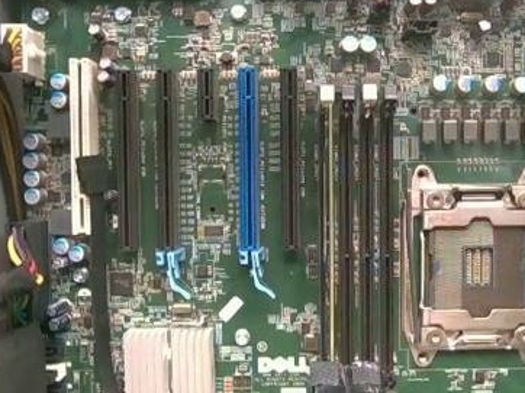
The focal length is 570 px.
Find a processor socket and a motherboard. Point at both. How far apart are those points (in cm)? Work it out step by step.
Processor socket: at (477, 254), depth ≈ 29.0 cm
Motherboard: at (337, 155), depth ≈ 28.9 cm
Offset across the image ≈ 8.7 cm
Depth offset = 29.0 - 28.9 = 0.1 cm
Distance = √(offset across the image² + depth offset²) = √(8.7² + 0.1²) = 8.7 cm
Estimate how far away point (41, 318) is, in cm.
28.0
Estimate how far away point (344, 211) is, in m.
0.290
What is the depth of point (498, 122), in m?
0.285
